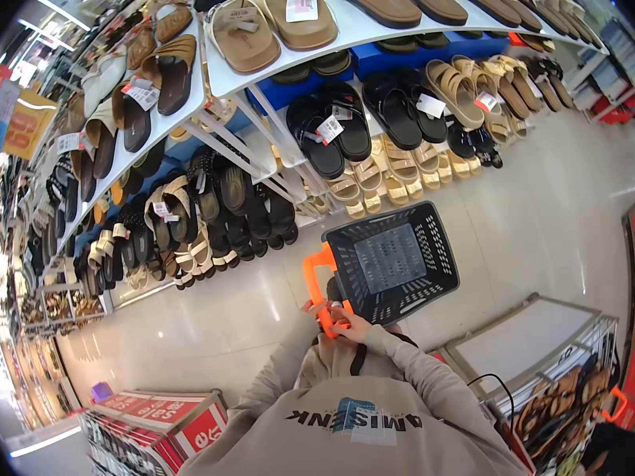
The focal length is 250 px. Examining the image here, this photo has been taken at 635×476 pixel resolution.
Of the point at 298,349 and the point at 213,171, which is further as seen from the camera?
the point at 213,171

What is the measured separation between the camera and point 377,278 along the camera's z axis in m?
1.312

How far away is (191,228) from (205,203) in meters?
0.089

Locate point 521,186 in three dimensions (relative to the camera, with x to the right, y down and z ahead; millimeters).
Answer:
(1275, -331, 1120)

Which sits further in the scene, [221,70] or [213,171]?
[213,171]

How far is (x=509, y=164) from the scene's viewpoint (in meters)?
1.098

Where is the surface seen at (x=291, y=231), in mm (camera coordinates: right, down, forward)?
(-139, -33, 1295)

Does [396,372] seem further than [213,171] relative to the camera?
No

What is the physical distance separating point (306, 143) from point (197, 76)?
0.311m

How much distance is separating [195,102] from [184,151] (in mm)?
404

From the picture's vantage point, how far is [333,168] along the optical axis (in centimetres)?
55.0

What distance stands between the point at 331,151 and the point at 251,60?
322 mm

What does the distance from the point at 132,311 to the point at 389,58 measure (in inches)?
101.74

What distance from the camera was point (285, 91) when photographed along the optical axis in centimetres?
56.4

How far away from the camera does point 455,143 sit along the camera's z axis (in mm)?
791

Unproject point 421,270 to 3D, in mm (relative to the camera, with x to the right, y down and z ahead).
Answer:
(566, 176, 1251)

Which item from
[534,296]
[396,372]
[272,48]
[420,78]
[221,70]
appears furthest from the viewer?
[534,296]

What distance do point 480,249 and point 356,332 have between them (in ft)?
3.863

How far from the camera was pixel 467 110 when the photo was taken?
48.3cm

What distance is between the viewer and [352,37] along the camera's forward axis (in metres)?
0.261

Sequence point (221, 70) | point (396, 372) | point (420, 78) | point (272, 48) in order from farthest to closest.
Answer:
point (420, 78)
point (396, 372)
point (221, 70)
point (272, 48)

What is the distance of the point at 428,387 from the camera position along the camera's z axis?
377 mm

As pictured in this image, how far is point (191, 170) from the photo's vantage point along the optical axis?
59.5 centimetres
